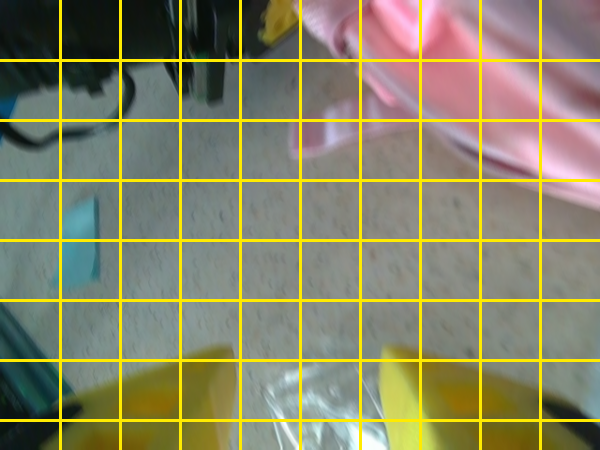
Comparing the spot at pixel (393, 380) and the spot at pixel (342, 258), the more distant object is the spot at pixel (342, 258).
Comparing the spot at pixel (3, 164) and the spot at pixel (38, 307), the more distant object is the spot at pixel (3, 164).
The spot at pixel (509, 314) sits 17 cm from the camera.
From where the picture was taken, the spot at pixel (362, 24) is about 16 cm away.
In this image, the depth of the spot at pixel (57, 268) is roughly 35 cm.
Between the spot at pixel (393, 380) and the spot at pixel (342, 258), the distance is 13 cm.
